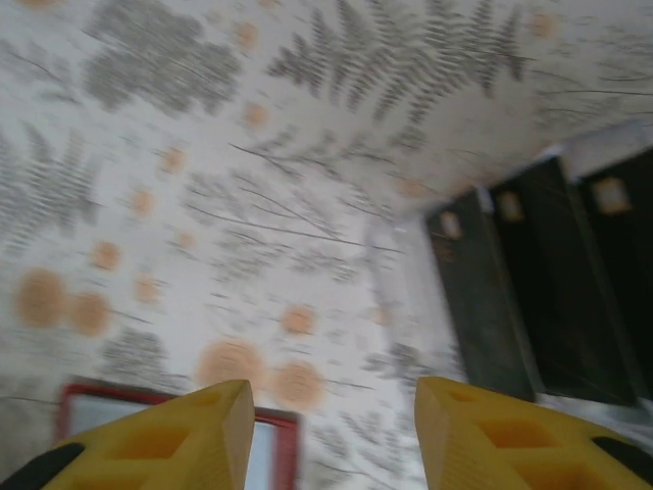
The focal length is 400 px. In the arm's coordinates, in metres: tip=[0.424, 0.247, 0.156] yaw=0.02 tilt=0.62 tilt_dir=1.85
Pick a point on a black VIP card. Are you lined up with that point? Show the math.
Black VIP card: pixel (461, 230)
Spot straight below the gripper: (376, 345)
Gap right in the image: about 0.042 m
Gap up in the image: about 0.053 m
Image right, in the arm's axes = (cos(yaw), sin(yaw)) = (cos(0.02), sin(0.02)) = (1.000, 0.020)
Image up, in the arm's axes = (-sin(yaw), cos(yaw)) = (-0.020, 1.000)
Move = gap right * image right + gap up * image up = 0.042 * (1.000, 0.020) + 0.053 * (-0.020, 1.000) = (0.041, 0.054) m
Target = tip + move = (0.424, 0.247) + (0.041, 0.054) = (0.465, 0.301) m
Length of the move = sqrt(0.041^2 + 0.054^2) = 0.068 m
Lined up (within 0.02 m)? 0.068 >= 0.02, so no
